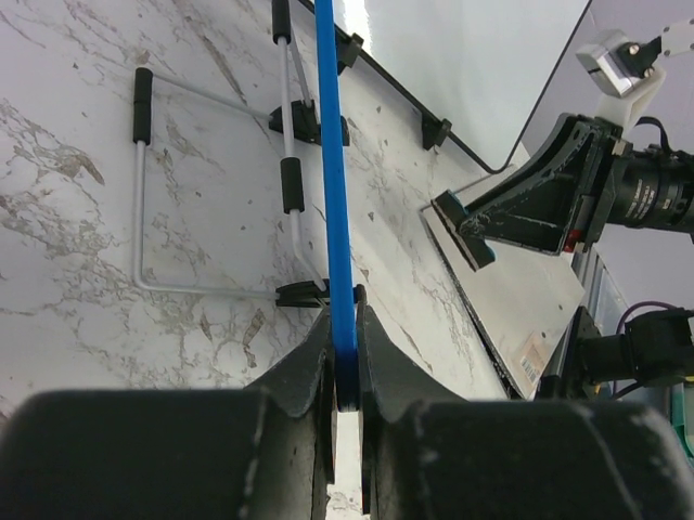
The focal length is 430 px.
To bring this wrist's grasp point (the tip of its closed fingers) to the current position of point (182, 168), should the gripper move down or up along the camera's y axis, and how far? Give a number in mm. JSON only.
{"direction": "up", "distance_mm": 82}

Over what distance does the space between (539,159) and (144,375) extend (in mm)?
325

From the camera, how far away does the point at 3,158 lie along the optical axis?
0.22 metres

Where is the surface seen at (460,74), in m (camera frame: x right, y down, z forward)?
(0.124, -0.216, 0.487)

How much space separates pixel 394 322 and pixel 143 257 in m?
0.22

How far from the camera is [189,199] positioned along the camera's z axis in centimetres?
28.2

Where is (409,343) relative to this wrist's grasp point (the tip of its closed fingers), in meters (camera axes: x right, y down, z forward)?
(0.053, 0.057, 0.238)

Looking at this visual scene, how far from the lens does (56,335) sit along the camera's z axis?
211 mm

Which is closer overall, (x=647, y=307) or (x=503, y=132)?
(x=503, y=132)

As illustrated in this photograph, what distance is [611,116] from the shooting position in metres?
0.30

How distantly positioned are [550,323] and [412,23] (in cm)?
40.5

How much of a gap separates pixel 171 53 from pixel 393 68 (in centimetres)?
22.5

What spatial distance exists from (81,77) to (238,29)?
148mm

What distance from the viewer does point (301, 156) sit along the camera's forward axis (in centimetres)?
36.6

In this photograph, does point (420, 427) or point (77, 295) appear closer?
point (420, 427)

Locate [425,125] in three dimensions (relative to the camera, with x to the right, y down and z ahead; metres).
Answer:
(0.087, -0.164, 0.509)

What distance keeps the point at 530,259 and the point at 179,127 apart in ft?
1.59

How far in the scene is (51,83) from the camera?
0.24 m

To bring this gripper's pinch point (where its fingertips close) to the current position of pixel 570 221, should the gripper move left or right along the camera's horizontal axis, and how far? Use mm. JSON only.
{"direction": "right", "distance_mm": 167}

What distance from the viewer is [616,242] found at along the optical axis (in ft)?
2.68

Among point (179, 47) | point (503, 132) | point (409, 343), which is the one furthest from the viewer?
point (503, 132)

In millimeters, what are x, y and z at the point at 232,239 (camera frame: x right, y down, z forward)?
(-84, -15, 296)

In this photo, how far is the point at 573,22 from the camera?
0.56 m

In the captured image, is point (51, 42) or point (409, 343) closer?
point (51, 42)

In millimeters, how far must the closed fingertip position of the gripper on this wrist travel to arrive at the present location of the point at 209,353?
147

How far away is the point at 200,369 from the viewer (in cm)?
25.4

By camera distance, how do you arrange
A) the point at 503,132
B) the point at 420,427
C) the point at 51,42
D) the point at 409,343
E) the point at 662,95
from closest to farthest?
the point at 420,427
the point at 51,42
the point at 409,343
the point at 503,132
the point at 662,95
